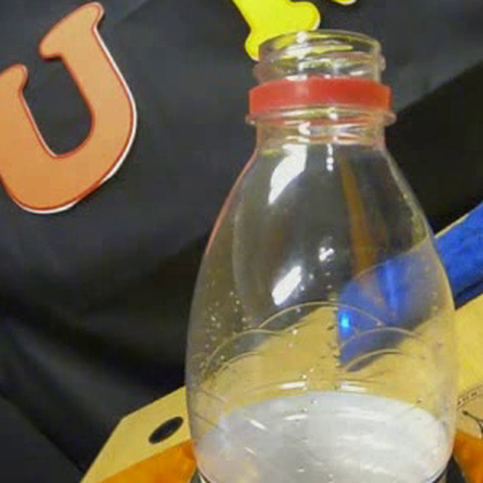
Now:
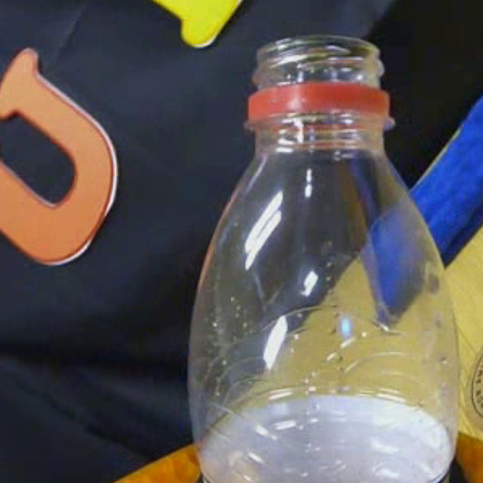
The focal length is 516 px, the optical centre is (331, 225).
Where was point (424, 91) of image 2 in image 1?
[440, 174]
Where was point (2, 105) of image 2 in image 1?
[48, 45]
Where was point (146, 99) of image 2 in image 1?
[186, 89]
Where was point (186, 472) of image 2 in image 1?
moved
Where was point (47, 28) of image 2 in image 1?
out of view
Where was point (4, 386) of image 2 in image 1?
out of view
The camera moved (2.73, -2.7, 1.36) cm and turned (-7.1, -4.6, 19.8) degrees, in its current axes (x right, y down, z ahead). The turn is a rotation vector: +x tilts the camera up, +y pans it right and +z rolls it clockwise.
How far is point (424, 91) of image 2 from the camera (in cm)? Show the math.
In image 1: (440, 174)
Lens distortion: too large to triangulate
Estimated depth ≈ 58.4 cm
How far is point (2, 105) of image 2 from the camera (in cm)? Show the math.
In image 1: (48, 45)
Lens distortion: too large to triangulate
Estimated depth ≈ 63.2 cm
